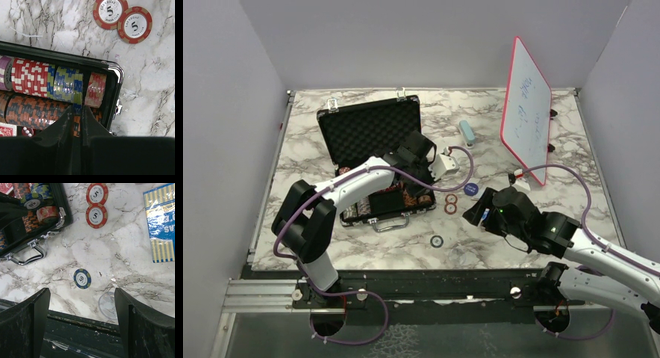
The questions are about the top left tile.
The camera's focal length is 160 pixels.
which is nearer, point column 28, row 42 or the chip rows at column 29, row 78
The chip rows at column 29, row 78.
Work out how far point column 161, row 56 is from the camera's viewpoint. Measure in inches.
Around 7.7 in.
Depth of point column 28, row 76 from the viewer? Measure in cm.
Around 16.2 cm.
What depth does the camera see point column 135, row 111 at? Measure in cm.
Around 22.1 cm.
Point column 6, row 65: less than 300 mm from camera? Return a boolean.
True
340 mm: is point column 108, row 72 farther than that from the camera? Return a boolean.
False
